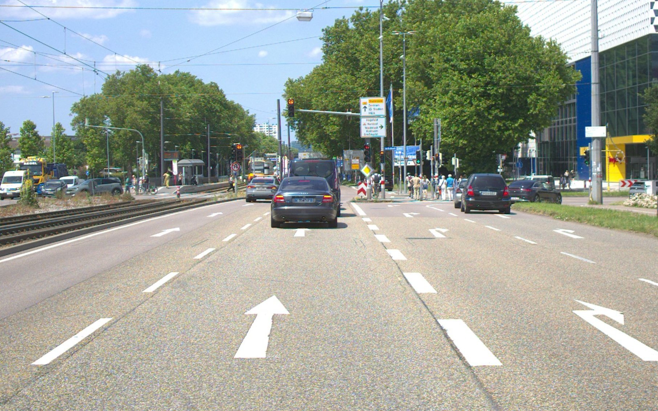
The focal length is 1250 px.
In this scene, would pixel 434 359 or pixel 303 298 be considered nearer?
pixel 434 359

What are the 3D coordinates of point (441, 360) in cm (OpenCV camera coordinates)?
(90, 124, 1000)

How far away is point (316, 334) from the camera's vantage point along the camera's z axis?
38.0ft

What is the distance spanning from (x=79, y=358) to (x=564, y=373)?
12.6ft

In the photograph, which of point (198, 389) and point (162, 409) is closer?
point (162, 409)

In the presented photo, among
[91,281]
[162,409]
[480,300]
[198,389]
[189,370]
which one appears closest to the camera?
[162,409]

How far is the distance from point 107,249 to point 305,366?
14804 mm

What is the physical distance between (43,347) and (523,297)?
21.4ft

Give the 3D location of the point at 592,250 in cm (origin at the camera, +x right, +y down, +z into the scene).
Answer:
(527, 89, 2492)

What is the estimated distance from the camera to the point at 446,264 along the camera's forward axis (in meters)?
20.7

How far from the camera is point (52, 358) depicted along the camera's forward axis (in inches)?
396

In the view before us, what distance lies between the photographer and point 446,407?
26.1 feet

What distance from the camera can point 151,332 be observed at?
1173cm

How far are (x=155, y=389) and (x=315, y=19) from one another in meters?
43.9

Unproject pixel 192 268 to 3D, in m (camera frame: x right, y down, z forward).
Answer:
(-2.10, 0.97, 19.15)

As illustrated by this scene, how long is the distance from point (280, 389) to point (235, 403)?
621 mm

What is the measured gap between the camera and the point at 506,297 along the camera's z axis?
1504 centimetres

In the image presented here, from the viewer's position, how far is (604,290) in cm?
1624

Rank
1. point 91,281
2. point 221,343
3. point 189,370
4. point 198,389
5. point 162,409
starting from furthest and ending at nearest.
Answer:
point 91,281
point 221,343
point 189,370
point 198,389
point 162,409

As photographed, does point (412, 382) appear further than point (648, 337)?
No

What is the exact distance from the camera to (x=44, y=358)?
33.3 ft

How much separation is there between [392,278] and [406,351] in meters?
7.14

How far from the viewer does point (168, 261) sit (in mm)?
20894
